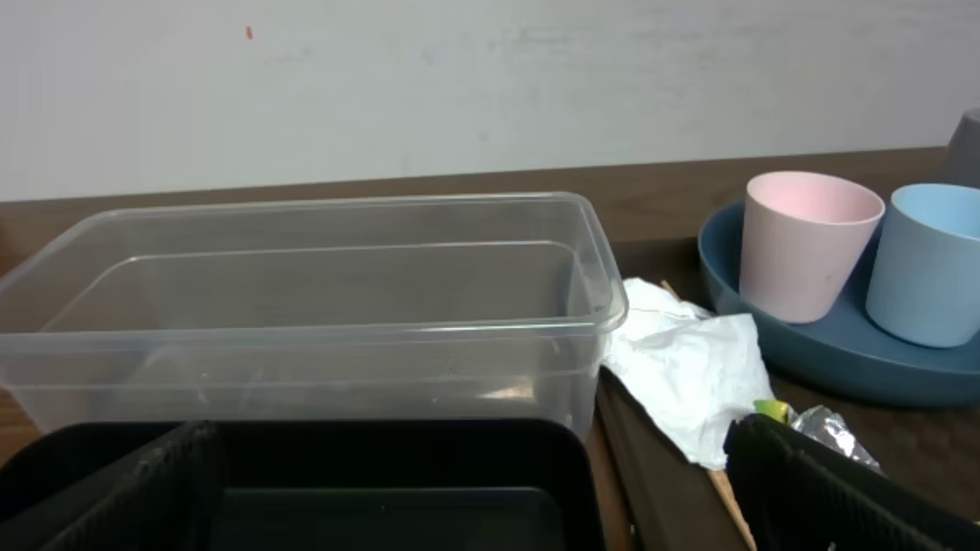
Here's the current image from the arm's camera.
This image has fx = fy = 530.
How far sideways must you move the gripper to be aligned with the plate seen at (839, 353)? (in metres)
Right 0.193 m
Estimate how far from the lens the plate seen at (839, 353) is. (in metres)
0.280 m
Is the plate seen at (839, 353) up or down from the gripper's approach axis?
Down
